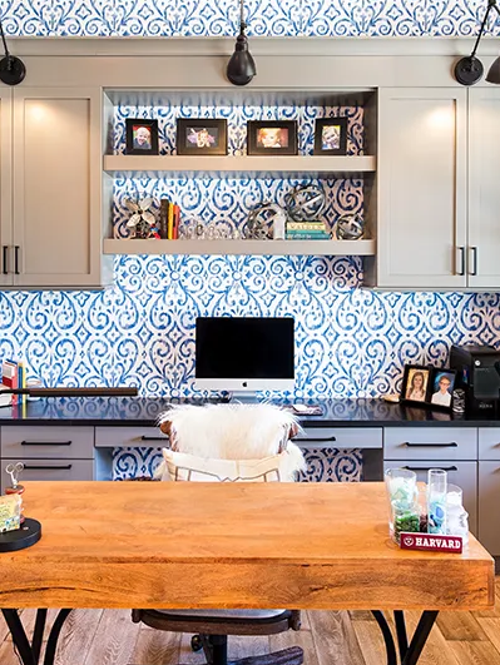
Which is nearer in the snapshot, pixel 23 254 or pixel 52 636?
pixel 52 636

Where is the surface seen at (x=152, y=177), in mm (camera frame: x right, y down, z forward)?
(-552, -874, 3747)

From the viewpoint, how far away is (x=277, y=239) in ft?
11.7

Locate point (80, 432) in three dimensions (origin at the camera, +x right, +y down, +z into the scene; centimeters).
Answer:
(-84, 50, 327)

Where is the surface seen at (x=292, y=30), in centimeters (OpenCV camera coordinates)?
(24, -171, 382)

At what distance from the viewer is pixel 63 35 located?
3735 mm

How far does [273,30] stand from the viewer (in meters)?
3.82

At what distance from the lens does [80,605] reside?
5.03ft

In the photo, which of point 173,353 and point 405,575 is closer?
point 405,575

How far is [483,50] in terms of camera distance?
3.50 metres

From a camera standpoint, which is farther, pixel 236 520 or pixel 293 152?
pixel 293 152

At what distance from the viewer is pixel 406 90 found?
349 centimetres

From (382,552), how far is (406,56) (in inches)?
109

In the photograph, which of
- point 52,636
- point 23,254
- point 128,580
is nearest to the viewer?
point 128,580

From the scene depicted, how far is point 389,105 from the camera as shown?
3.49m

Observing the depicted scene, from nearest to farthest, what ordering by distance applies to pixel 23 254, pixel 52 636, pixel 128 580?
pixel 128 580, pixel 52 636, pixel 23 254

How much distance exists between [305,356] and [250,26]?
190 cm

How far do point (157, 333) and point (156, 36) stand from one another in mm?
1586

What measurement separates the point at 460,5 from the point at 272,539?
3440 millimetres

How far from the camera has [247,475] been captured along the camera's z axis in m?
2.22

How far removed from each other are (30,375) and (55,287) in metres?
0.64

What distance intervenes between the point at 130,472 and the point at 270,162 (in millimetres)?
1913

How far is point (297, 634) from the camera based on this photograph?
2.71 meters
